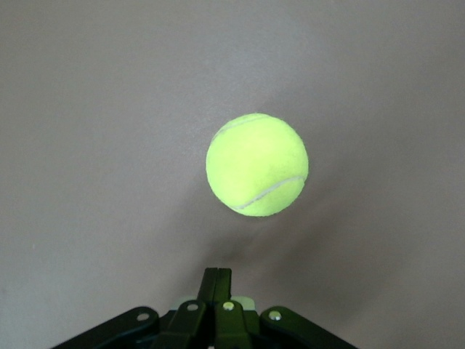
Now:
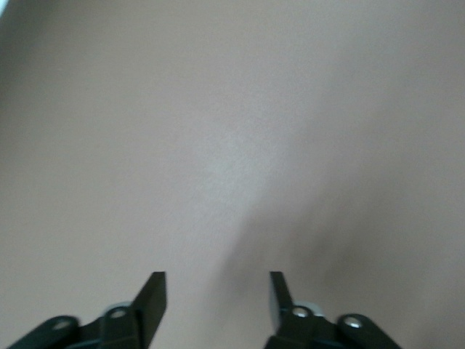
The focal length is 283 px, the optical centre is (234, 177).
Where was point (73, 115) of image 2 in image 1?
out of view
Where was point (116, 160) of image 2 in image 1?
out of view
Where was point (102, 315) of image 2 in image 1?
on the gripper
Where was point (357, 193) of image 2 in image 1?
[383, 82]
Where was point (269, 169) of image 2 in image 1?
[279, 21]
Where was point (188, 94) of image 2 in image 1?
out of view
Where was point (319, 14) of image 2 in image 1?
out of view
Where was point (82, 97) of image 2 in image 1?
out of view
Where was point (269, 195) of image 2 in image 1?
[269, 56]
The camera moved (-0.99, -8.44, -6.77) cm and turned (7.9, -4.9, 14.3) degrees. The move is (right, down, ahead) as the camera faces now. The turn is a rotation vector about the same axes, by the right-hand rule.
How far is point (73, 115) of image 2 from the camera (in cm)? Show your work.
Same point in image 1: out of view, so can't triangulate
Depth ≈ 31.2 cm
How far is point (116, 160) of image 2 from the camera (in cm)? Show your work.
Same point in image 1: out of view, so can't triangulate
Depth ≈ 30.4 cm
